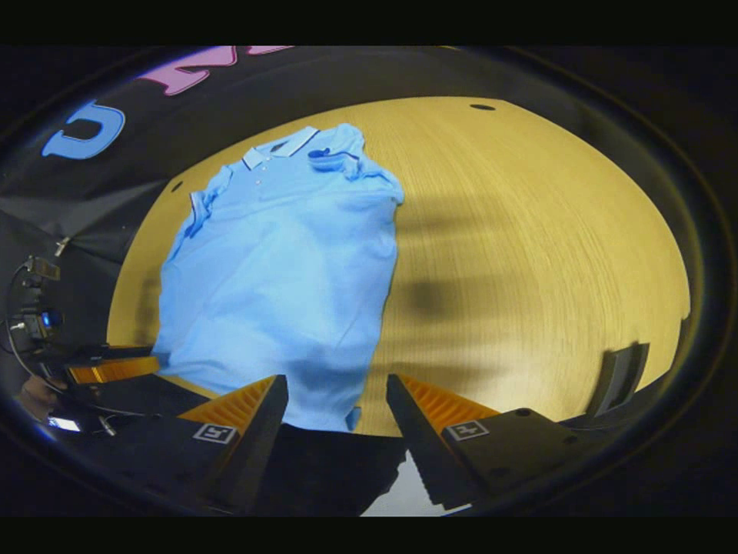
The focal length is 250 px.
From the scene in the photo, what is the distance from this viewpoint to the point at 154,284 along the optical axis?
0.382m

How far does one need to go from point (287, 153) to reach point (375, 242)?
1.080 feet

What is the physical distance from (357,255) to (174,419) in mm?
225

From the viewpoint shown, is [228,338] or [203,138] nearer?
[228,338]

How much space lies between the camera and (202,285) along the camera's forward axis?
297 mm

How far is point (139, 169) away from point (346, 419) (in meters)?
0.928

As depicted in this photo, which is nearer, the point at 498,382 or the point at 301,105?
the point at 498,382

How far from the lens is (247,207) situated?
0.354 m

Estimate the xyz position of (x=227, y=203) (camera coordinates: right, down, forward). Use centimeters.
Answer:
(-26.5, -16.3, 39.2)

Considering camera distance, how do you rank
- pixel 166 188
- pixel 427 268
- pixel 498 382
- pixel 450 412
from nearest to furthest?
pixel 450 412 → pixel 498 382 → pixel 427 268 → pixel 166 188

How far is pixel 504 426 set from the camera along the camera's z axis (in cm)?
6.7

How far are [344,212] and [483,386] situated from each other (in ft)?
0.820

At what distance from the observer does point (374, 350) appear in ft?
0.692

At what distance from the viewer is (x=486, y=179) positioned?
265mm

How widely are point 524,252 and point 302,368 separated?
0.254m

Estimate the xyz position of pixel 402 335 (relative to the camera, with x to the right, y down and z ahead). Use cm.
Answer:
(3.1, 5.8, 21.1)

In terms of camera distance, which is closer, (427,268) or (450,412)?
(450,412)

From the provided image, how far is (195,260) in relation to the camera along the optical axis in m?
0.328

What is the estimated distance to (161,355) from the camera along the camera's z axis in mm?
261

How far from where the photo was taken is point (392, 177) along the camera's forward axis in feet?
0.942

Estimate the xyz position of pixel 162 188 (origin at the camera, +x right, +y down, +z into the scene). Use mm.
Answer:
(-757, -394, 623)

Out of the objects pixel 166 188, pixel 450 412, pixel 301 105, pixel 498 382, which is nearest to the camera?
pixel 450 412

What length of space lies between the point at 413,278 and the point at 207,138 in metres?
0.800
